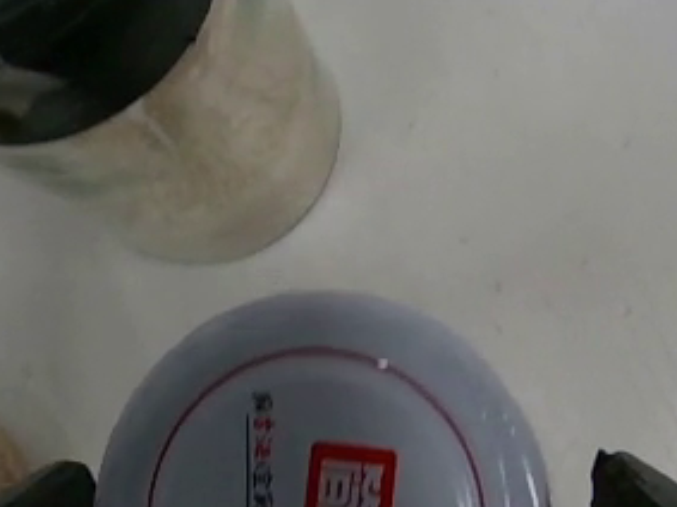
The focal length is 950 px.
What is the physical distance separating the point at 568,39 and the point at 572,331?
68 millimetres

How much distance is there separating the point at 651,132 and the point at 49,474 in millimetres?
149

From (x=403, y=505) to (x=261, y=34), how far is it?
8.6 centimetres

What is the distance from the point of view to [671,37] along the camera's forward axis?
0.22 m

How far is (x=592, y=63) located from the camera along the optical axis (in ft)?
0.72

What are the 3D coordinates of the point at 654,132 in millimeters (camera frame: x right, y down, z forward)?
(71, -27, 213)

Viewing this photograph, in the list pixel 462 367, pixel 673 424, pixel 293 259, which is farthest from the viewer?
pixel 293 259

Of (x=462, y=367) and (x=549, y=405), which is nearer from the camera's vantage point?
(x=462, y=367)

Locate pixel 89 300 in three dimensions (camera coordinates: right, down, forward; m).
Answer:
(-0.060, 0.012, 0.232)

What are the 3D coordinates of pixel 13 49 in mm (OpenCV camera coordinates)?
(-41, -26, 124)

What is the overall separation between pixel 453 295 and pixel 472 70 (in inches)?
2.10

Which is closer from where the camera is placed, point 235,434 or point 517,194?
point 235,434

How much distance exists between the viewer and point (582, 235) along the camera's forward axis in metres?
0.21

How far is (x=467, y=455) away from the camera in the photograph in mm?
115

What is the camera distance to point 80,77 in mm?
131

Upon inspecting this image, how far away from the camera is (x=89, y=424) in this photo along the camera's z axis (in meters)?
0.23

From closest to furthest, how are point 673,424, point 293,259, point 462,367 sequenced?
point 462,367 → point 673,424 → point 293,259

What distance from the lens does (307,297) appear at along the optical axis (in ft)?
0.41

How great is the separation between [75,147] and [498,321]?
10.4cm

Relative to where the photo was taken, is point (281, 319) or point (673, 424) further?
point (673, 424)

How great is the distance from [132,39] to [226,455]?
5.7 centimetres

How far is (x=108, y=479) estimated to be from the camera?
12.5cm

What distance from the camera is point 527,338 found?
209mm
